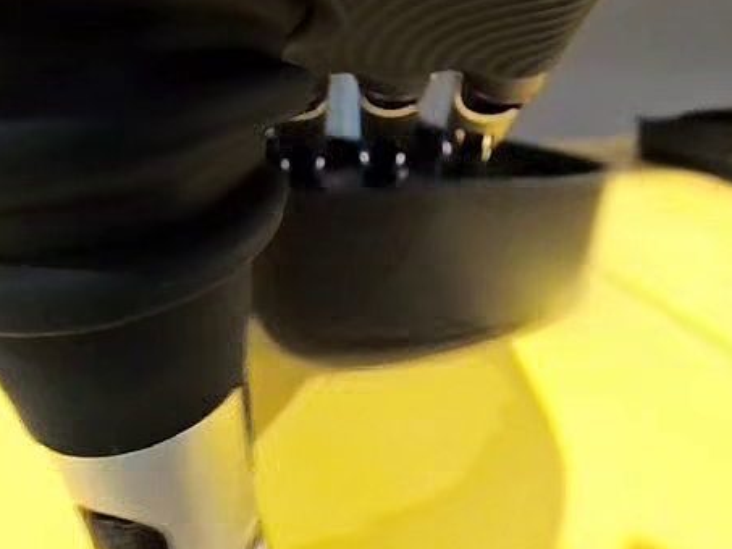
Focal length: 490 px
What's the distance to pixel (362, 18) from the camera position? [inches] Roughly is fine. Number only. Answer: 3
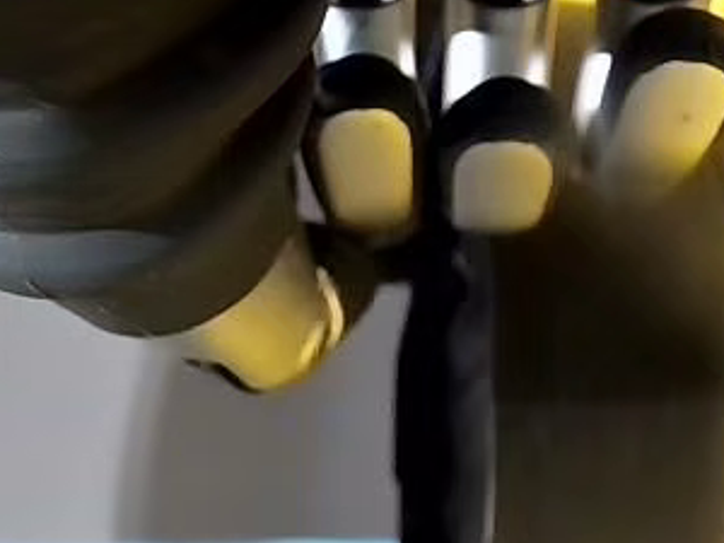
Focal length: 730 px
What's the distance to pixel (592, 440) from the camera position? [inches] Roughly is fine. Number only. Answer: 5
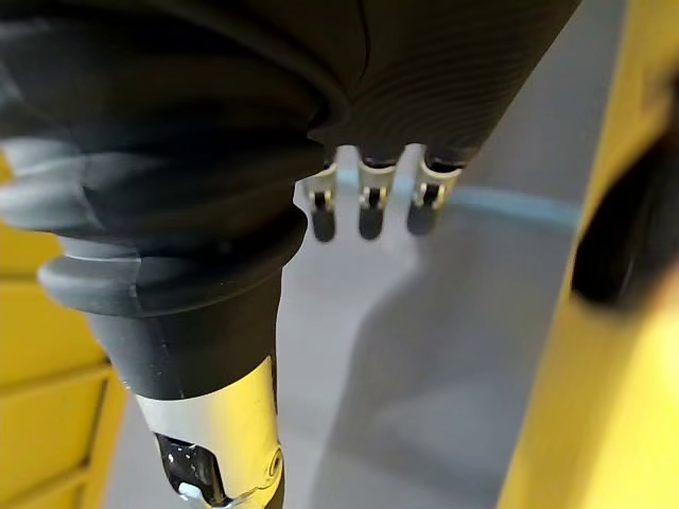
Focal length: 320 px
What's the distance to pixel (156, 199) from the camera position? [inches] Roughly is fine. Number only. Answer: 2
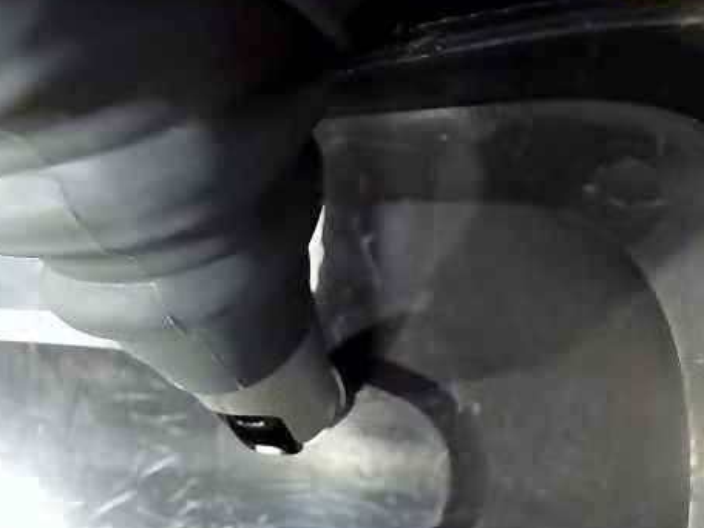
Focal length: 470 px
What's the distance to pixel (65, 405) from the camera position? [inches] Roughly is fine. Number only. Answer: 5
